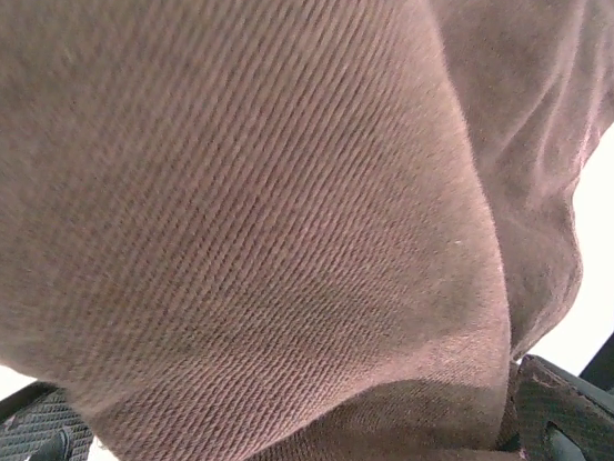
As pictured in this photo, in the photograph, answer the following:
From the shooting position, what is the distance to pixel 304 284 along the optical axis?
0.258 feet

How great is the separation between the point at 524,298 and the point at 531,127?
0.068 meters

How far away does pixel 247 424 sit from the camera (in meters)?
0.080

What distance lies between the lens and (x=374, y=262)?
83 millimetres

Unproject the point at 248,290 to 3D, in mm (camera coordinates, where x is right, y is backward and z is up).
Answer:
(-10, -75, -10)

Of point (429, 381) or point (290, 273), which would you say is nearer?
point (290, 273)

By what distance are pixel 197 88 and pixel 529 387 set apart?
0.086 meters

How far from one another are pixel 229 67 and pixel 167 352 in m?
0.048

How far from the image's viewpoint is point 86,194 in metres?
0.067

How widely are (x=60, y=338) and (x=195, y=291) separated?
0.024 meters

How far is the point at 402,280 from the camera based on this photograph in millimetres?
88

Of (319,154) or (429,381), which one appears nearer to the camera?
(319,154)

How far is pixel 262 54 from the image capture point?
0.211 feet

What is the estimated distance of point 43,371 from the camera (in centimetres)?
7.5

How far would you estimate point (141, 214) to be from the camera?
0.224 feet

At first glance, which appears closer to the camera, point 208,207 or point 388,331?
point 208,207

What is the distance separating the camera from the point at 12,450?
0.222 ft

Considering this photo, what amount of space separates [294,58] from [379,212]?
0.031 meters

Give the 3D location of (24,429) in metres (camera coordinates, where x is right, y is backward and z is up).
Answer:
(-0.047, -0.070, -0.033)

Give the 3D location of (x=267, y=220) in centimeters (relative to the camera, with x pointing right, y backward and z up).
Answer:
(-0.7, -7.2, 0.2)

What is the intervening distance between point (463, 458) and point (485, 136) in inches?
4.32
